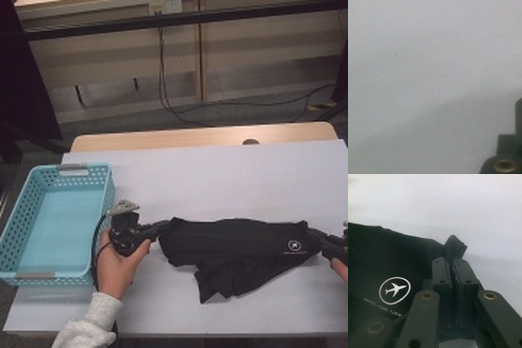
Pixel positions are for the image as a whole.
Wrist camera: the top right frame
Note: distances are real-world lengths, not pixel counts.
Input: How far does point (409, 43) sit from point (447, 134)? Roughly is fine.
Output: 7 cm
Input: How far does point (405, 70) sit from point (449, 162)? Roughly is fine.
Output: 6 cm
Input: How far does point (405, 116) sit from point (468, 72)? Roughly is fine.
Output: 5 cm
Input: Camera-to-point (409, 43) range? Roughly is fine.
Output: 19 cm
